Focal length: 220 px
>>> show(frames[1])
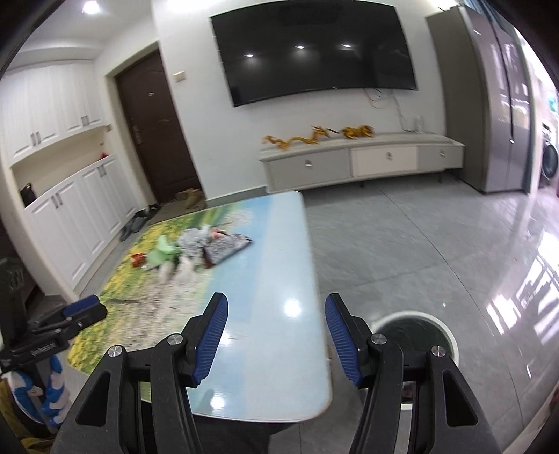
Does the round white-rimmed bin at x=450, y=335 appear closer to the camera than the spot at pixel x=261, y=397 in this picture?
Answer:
no
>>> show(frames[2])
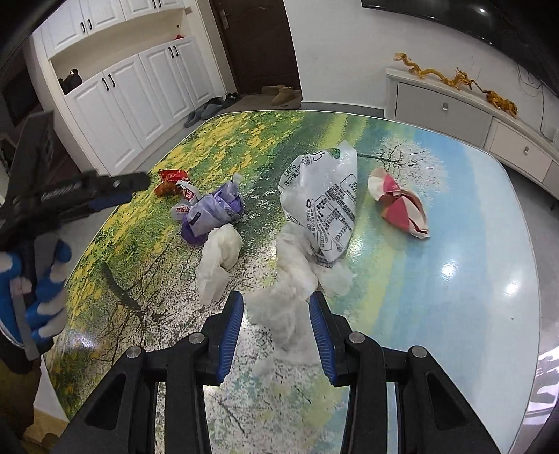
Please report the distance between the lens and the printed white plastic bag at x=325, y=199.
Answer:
about 0.15 m
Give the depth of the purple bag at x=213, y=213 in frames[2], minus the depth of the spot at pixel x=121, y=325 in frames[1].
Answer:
-0.16 m
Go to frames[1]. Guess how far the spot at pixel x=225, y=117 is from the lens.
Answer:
about 1.46 m
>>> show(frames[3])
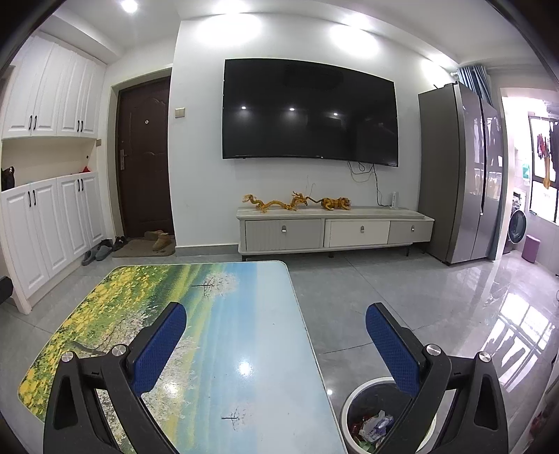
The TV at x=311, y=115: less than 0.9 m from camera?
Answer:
no
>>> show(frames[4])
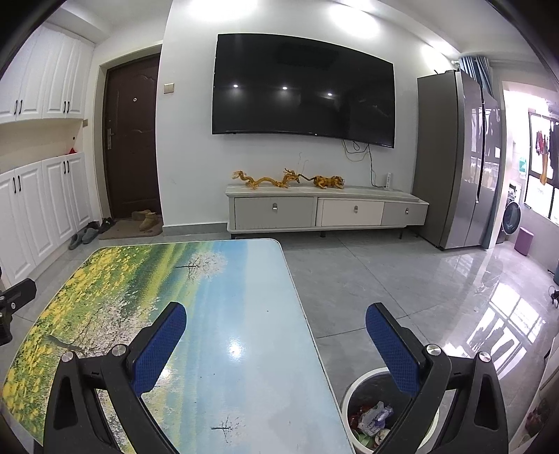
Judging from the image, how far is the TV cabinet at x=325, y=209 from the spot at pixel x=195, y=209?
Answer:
about 1.04 m
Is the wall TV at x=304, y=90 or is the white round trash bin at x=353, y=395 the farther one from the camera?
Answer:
the wall TV
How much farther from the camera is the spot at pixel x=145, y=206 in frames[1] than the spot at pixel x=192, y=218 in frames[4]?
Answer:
0.62 m
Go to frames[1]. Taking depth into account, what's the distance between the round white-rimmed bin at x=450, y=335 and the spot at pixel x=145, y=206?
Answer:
about 2.93 m
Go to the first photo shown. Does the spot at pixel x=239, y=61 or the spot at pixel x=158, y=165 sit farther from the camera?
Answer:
the spot at pixel x=158, y=165
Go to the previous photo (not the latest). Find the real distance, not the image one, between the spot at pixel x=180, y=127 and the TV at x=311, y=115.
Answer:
about 1.07 m
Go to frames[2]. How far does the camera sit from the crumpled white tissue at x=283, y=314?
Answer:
about 0.13 m
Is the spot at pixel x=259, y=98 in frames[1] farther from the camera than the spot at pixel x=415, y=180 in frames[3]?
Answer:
no
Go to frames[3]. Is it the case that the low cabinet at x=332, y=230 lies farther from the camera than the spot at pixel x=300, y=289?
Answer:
yes
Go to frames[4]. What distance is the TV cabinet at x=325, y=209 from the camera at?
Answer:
about 1.55 m
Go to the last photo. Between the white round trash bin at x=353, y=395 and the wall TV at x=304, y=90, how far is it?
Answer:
about 1.78 m
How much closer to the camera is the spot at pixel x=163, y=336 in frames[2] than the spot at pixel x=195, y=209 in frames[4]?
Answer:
1.53 m
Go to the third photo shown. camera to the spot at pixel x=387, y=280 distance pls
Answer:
about 1.41 m
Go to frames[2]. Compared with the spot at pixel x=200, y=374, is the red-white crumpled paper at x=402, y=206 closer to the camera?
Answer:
no
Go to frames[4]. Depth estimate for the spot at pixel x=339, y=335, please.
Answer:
about 0.84 m
